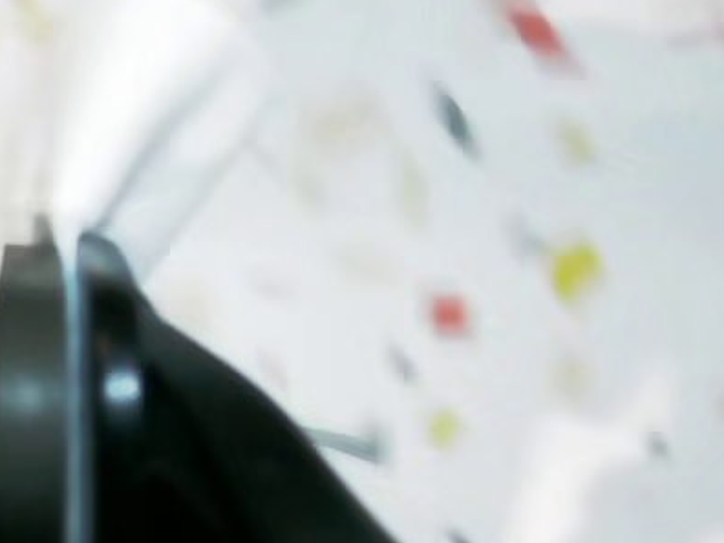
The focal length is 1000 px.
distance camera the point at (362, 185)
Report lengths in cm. 22.4 centimetres
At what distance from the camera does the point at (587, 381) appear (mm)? 208 millimetres
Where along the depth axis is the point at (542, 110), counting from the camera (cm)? 21.5 centimetres
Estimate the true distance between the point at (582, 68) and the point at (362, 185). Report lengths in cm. 4.6 centimetres
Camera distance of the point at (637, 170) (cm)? 21.0 centimetres
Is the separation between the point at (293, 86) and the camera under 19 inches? yep
